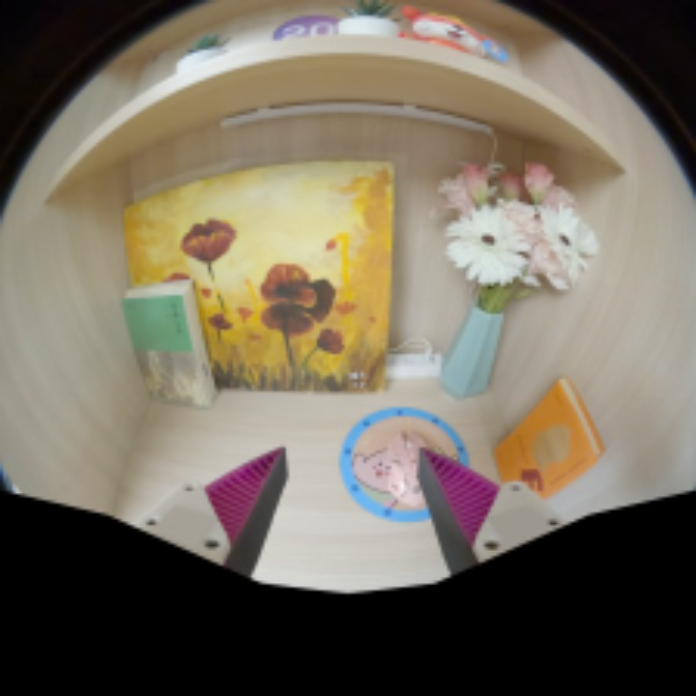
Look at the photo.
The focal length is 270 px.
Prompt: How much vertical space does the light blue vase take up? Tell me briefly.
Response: It's 19.4 centimetres tall.

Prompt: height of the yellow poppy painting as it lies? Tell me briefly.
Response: I'd say 38.4 centimetres.

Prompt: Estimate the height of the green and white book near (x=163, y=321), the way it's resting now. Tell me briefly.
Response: It stands 23.3 centimetres high.

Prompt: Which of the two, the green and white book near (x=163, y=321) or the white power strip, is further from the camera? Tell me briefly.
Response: The more distant is the white power strip.

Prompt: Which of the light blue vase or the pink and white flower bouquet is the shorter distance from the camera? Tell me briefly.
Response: That's the pink and white flower bouquet.

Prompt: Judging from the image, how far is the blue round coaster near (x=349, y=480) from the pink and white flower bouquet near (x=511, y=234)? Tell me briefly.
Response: I'd say 41.0 centimetres.

